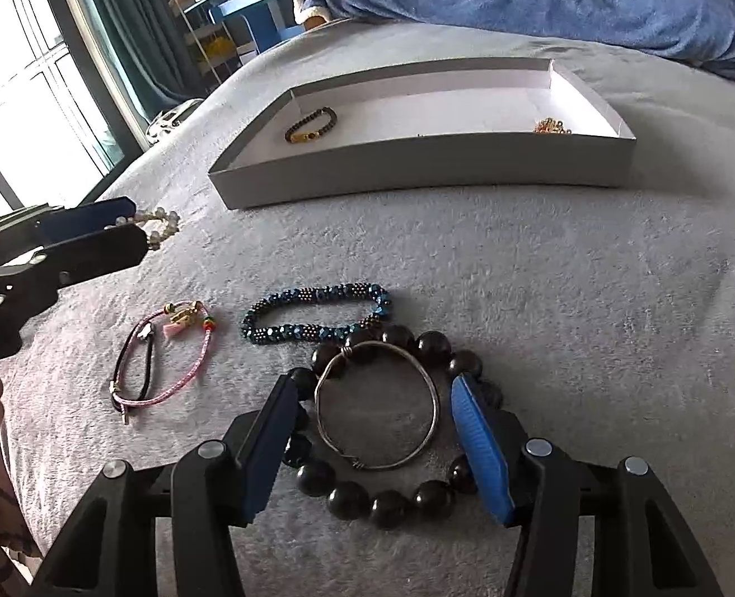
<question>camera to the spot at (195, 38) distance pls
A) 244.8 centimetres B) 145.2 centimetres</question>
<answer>B</answer>
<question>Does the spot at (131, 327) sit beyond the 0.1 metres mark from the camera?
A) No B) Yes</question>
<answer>B</answer>
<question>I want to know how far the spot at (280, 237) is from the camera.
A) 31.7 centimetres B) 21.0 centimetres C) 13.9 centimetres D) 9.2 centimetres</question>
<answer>B</answer>
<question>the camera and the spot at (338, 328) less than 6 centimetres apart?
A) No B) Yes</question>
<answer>A</answer>
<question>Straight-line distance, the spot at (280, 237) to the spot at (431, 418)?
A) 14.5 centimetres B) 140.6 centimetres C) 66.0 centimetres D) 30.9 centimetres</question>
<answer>A</answer>
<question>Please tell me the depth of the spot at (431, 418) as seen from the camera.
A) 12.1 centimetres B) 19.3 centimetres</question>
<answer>A</answer>
